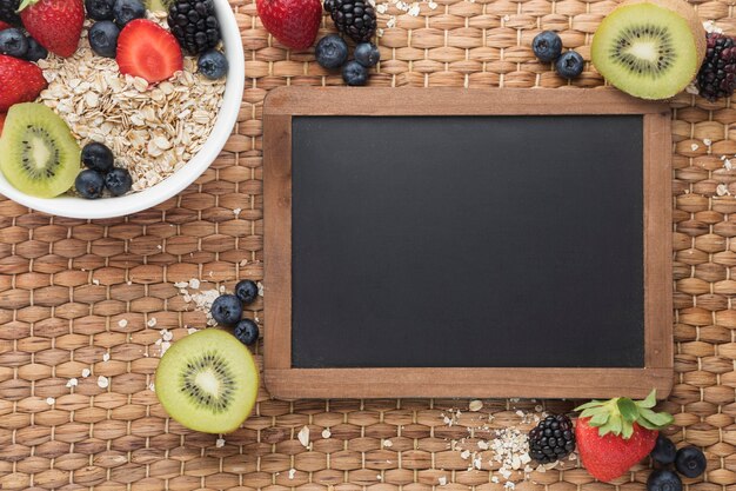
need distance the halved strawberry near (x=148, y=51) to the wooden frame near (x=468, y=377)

Best guess: 218 millimetres.

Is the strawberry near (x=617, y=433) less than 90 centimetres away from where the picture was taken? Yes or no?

Yes.

